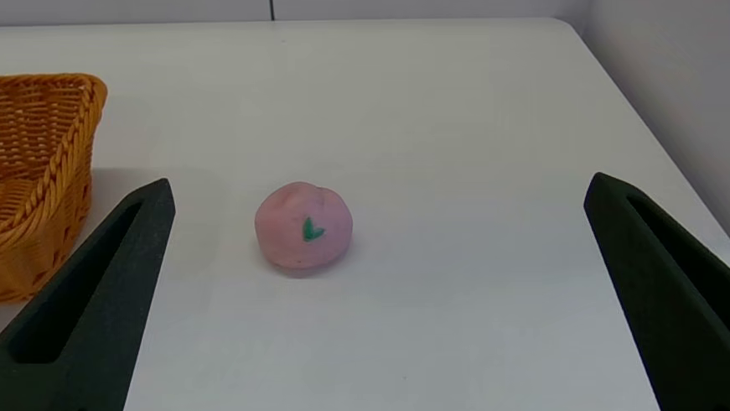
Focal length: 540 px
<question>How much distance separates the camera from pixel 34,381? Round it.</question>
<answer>3 inches.</answer>
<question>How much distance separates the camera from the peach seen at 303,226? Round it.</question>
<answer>13 inches.</answer>
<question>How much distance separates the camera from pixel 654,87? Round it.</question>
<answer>21 inches.</answer>
